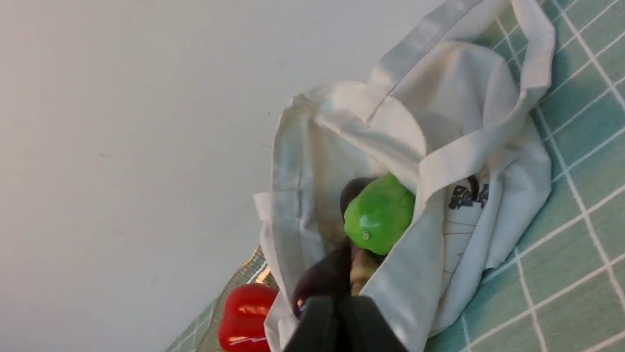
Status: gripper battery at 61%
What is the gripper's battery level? 61%
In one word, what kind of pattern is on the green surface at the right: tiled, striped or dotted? Tiled
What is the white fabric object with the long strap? A cloth tote bag
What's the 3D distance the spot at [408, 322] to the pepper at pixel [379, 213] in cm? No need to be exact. ~8 cm
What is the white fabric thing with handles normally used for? It is normally used for carrying groceries or other belongings.
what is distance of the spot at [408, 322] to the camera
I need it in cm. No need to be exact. ~32 cm
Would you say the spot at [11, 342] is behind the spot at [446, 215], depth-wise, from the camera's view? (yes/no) yes
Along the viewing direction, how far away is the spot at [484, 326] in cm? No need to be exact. ~33 cm
